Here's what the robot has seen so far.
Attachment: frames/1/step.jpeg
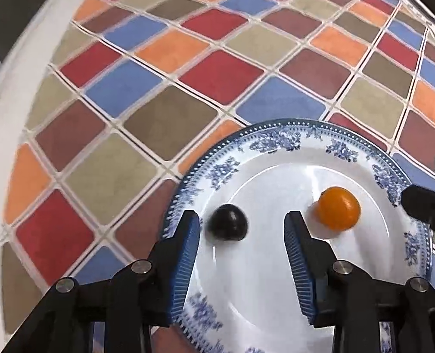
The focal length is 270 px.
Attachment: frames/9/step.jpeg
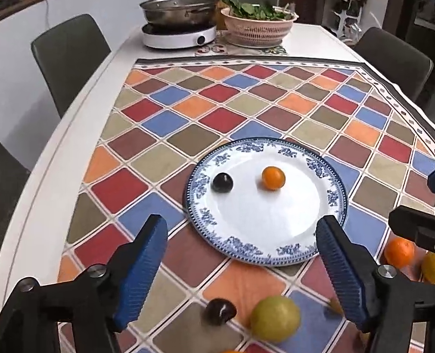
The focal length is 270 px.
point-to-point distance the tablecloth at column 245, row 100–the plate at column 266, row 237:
325 mm
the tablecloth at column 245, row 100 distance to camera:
537 mm
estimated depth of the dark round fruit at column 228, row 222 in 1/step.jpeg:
176 mm
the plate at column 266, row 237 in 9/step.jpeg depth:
312 mm
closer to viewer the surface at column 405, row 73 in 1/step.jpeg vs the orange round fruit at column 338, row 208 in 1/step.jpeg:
The orange round fruit at column 338, row 208 in 1/step.jpeg
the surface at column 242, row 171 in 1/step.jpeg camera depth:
210 mm
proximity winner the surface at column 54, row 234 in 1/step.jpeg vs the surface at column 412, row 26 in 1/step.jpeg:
The surface at column 54, row 234 in 1/step.jpeg
